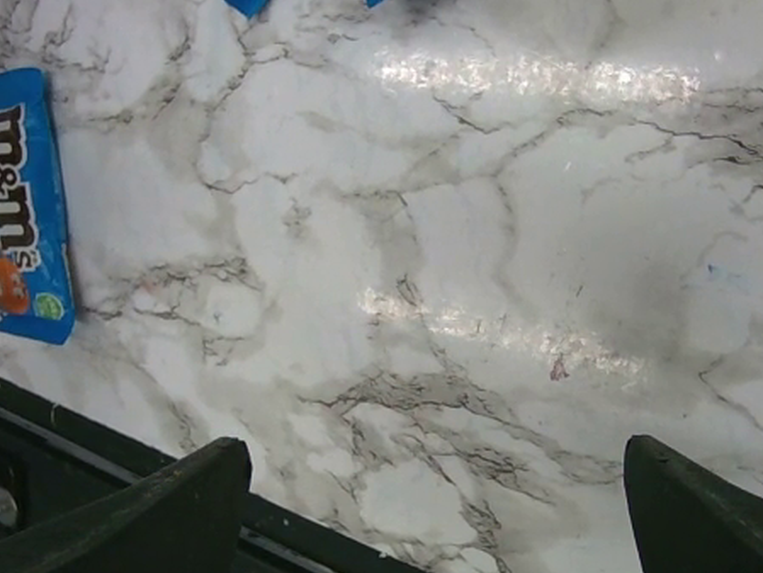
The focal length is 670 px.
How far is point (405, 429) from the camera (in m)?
0.285
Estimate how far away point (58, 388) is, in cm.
39.5
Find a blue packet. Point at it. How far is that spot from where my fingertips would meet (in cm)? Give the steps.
Where the fingertips would meet: pixel (432, 452), depth: about 14.9 cm
Blue packet: pixel (7, 121), depth: about 33.4 cm
Forward = object depth - fingertip depth = 33.4 - 14.9 = 18.5 cm
Right of the fingertips: about -22.3 cm
Down from the fingertips: about -14.3 cm
Straight-line distance = sqrt(forward^2 + right^2 + down^2) = sqrt(18.5^2 + (-22.3)^2 + (-14.3)^2) = 32.3 cm
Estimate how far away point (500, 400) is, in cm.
26.1
